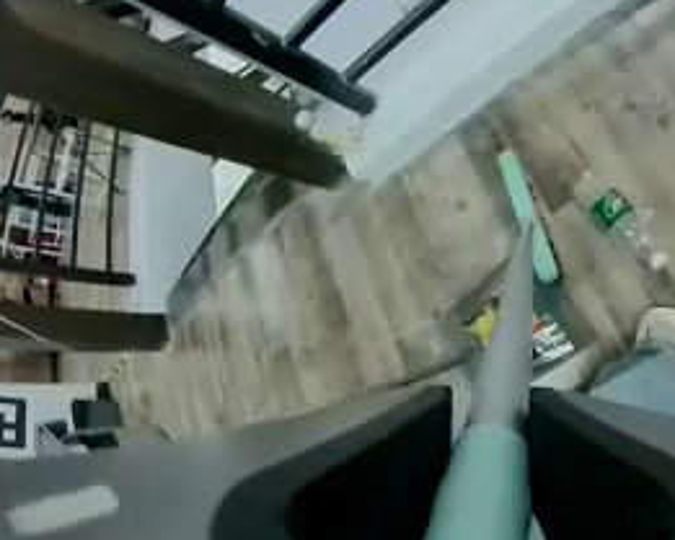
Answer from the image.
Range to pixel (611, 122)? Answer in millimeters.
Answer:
633
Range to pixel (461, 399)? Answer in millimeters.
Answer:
882
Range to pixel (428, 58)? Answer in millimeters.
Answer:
893
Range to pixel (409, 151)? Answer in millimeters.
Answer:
1000
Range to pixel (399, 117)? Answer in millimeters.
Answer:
946
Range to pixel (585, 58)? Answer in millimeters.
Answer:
674
